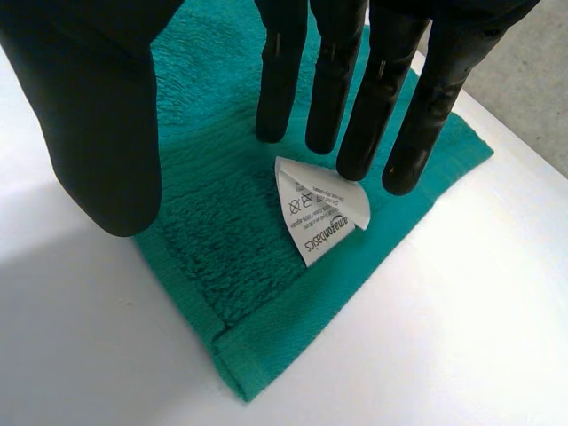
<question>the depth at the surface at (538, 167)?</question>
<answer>Depth: 50.5 cm.</answer>
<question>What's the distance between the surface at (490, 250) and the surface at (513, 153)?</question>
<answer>About 31.4 cm.</answer>
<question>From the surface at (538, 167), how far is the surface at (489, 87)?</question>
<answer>Best guess: 17.8 cm.</answer>
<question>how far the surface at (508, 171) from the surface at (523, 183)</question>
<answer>Around 2.0 cm, point to point.</answer>
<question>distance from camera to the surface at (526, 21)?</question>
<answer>I'd estimate 54.4 cm.</answer>
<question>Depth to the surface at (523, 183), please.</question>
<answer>I'd say 39.9 cm.</answer>
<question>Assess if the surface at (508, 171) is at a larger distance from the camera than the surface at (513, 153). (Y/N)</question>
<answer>N</answer>
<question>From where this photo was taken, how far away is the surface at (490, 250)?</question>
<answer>23.9 cm or so.</answer>
